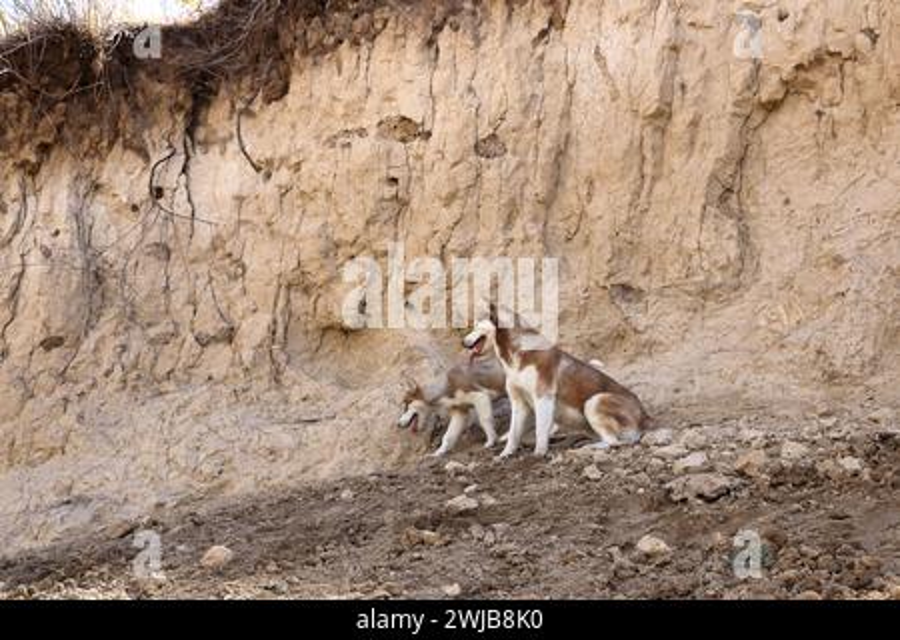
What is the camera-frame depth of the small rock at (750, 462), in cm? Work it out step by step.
Edge pixels: (734, 463), (766, 462)
True span parallel to the image plane ≈ 20.1 cm
Span in pixels = sqrt((766 - 734)^2 + (463 - 462)^2) = 32 px
Focal length ≈ 1360 px
Depth = focal length * true span / span in pixels = 1360 * 20.1 / 32 = 854.3 cm
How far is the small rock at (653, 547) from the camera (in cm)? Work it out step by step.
Edge pixels: (636, 542), (670, 553)
True span parallel to the image plane ≈ 20.0 cm
Span in pixels = sqrt((670 - 636)^2 + (553 - 542)^2) = 36 px
Depth = focal length * true span / span in pixels = 1360 * 20.0 / 36 = 755.6 cm
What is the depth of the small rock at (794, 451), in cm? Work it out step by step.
Edge pixels: (780, 450), (808, 450)
True span parallel to the image plane ≈ 18.3 cm
Span in pixels = 808 - 780 = 28 px
Depth = focal length * true span / span in pixels = 1360 * 18.3 / 28 = 888.9 cm
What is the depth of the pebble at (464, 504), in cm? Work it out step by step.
Edge pixels: (445, 506), (478, 501)
True span parallel to the image plane ≈ 21.4 cm
Span in pixels = sqrt((478 - 445)^2 + (506 - 501)^2) = 33 px
Depth = focal length * true span / span in pixels = 1360 * 21.4 / 33 = 881.9 cm
